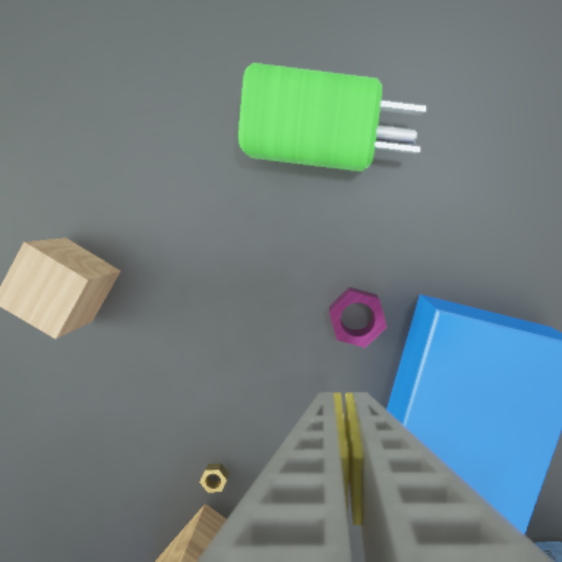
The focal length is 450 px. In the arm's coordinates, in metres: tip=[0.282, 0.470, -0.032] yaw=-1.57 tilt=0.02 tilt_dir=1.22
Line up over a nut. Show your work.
Nut: pixel (363, 332)
Going straight down, the gripper lands at: (338, 358)
Offset right in the image ~ 0.010 m
Offset up in the image ~ 0.013 m
Image right, in the arm's axes = (cos(yaw), sin(yaw)) = (cos(-1.57), sin(-1.57)) = (0.001, -1.000)
Image up, in the arm's axes = (-sin(yaw), cos(yaw)) = (1.000, 0.001)
Move = offset right * image right + offset up * image up = 0.010 * (0.001, -1.000) + 0.013 * (1.000, 0.001) = (0.013, -0.010) m
Goal = tip + move = (0.282, 0.470) + (0.013, -0.010) = (0.295, 0.460) m
Length of the move = sqrt(0.013**2 + (-0.010)**2) = 0.016 m
Lined up already (within 0.02 m)? 0.016 < 0.02, so yes
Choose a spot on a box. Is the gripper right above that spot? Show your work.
Box: pixel (488, 397)
Going straight down, the gripper lands at: (338, 358)
Offset right in the image ~ 0.050 m
Offset up in the image ~ -0.003 m
Image right, in the arm's axes = (cos(yaw), sin(yaw)) = (cos(-1.57), sin(-1.57)) = (0.001, -1.000)
Image up, in the arm's axes = (-sin(yaw), cos(yaw)) = (1.000, 0.001)
Move = offset right * image right + offset up * image up = 0.050 * (0.001, -1.000) + (-0.003) * (1.000, 0.001) = (-0.003, -0.050) m
Goal = tip + move = (0.282, 0.470) + (-0.003, -0.050) = (0.279, 0.420) m
Length of the move = sqrt((-0.003)**2 + (-0.050)**2) = 0.050 m
Lined up (within 0.02 m)? 0.050 >= 0.02, so no
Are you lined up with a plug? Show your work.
Plug: pixel (318, 117)
Going straight down, the gripper lands at: (338, 358)
Offset right in the image ~ -0.007 m
Offset up in the image ~ 0.087 m
Image right, in the arm's axes = (cos(yaw), sin(yaw)) = (cos(-1.57), sin(-1.57)) = (0.001, -1.000)
Image up, in the arm's axes = (-sin(yaw), cos(yaw)) = (1.000, 0.001)
Move = offset right * image right + offset up * image up = -0.007 * (0.001, -1.000) + 0.087 * (1.000, 0.001) = (0.087, 0.007) m
Goal = tip + move = (0.282, 0.470) + (0.087, 0.007) = (0.369, 0.477) m
Length of the move = sqrt(0.087**2 + 0.007**2) = 0.087 m
Lined up (within 0.02 m)? 0.087 >= 0.02, so no
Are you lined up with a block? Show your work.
Block: pixel (56, 286)
Going straight down, the gripper lands at: (338, 358)
Offset right in the image ~ -0.095 m
Offset up in the image ~ 0.034 m
Image right, in the arm's axes = (cos(yaw), sin(yaw)) = (cos(-1.57), sin(-1.57)) = (0.001, -1.000)
Image up, in the arm's axes = (-sin(yaw), cos(yaw)) = (1.000, 0.001)
Move = offset right * image right + offset up * image up = -0.095 * (0.001, -1.000) + 0.034 * (1.000, 0.001) = (0.034, 0.095) m
Goal = tip + move = (0.282, 0.470) + (0.034, 0.095) = (0.316, 0.565) m
Length of the move = sqrt(0.034**2 + 0.095**2) = 0.101 m
Lined up (within 0.02 m)? 0.101 >= 0.02, so no
